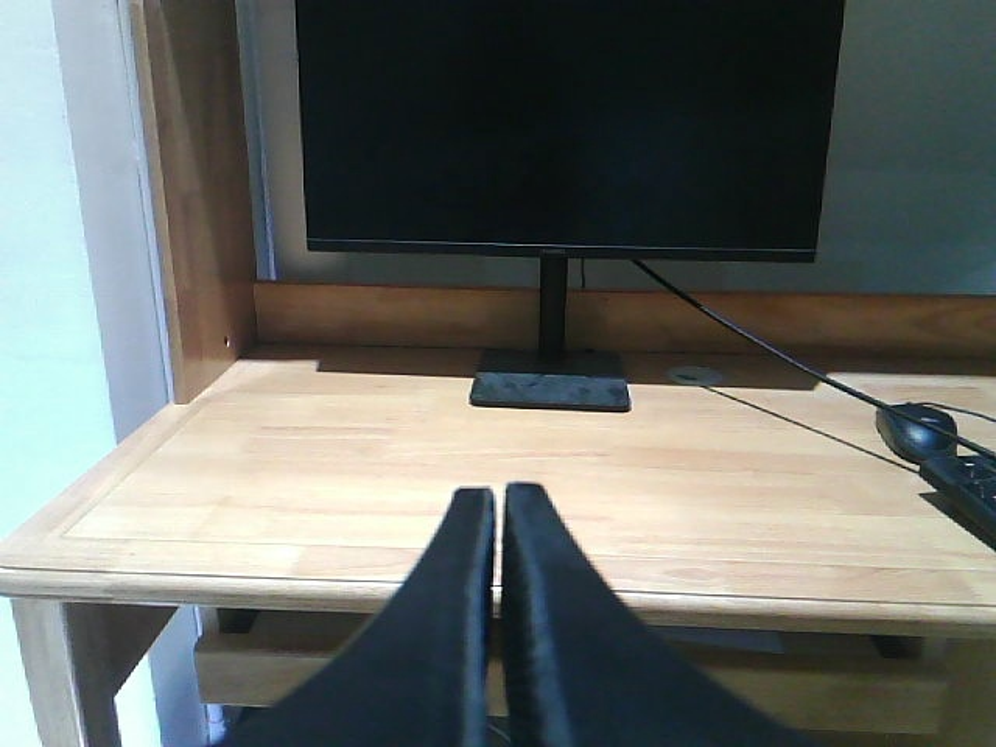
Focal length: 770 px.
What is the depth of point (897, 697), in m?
0.565
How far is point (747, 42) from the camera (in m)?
0.769
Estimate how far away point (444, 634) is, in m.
0.077
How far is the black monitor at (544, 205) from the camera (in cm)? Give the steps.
True size: about 52.2 cm
Endpoints: (305, 205), (820, 205)
Apparent size = 820 - 305 = 515 px
Depth = focal length * true size / apparent size = 770 * 52.2 / 515 = 78.0 cm
